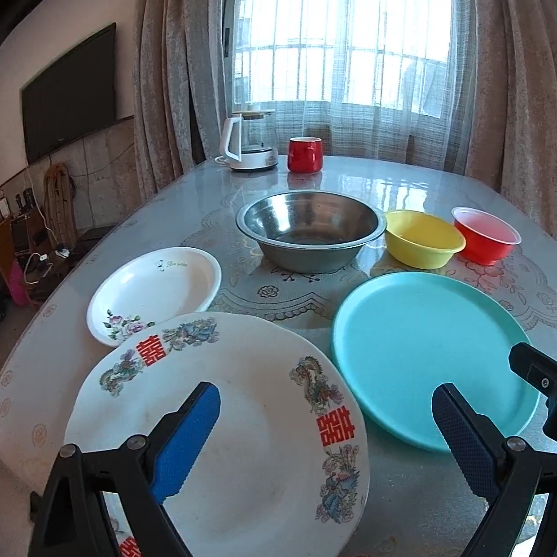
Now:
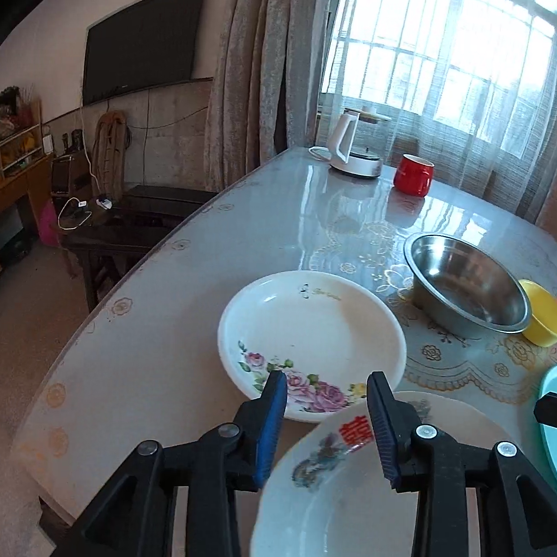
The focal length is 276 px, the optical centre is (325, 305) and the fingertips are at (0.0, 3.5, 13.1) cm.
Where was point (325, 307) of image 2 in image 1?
[174, 273]
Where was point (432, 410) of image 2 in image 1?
[218, 326]
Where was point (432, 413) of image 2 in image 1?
[217, 329]
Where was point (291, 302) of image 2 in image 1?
[149, 275]
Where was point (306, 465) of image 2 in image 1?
[110, 374]
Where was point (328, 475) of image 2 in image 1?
[128, 384]
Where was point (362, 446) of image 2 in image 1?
[156, 360]
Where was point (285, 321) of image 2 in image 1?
[142, 290]
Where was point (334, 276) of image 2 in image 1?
[185, 248]
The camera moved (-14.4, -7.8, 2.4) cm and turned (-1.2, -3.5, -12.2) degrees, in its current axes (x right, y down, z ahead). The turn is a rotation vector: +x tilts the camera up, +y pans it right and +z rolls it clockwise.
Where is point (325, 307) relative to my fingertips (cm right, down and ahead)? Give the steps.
Same point in image 1: (174, 273)
Lens distortion: too large to triangulate
Depth by eye ~ 27.0 cm
Right of the camera = (x - centre x) * depth / focal length = (325 - 325) * 27.0 / 276 = 0.0 cm
Down from the camera = (y - centre y) * depth / focal length = (307 - 305) * 27.0 / 276 = 0.2 cm
From the fingertips = (right, down, depth) - fingertips = (0.0, 0.2, 27.0) - (0.0, 3.5, 13.1) = (0.0, -3.3, 13.9) cm
Between the fingers? no
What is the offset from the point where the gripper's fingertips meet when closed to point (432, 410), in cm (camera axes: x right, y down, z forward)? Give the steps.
Same point in image 1: (218, 326)
Lens distortion: too large to triangulate
Depth by eye ~ 17.4 cm
Right of the camera ~ 7.6 cm
Down from the camera ~ 7.4 cm
From the fingertips = (right, down, depth) - fingertips = (7.6, 7.4, 17.4) - (0.0, 3.5, 13.1) = (7.6, 3.9, 4.3) cm
Between the fingers? no
